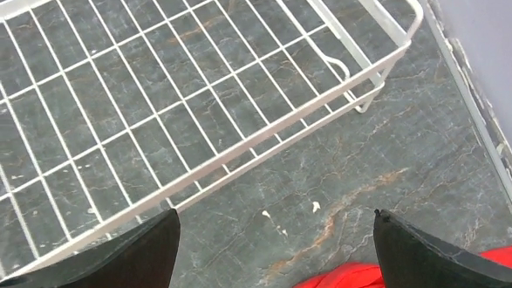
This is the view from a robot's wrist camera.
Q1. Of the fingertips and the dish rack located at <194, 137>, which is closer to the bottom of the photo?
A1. the fingertips

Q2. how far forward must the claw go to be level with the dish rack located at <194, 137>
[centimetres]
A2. approximately 16.8 cm

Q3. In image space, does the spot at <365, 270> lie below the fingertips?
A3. yes

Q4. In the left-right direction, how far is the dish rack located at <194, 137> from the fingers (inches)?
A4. 3.2 in left

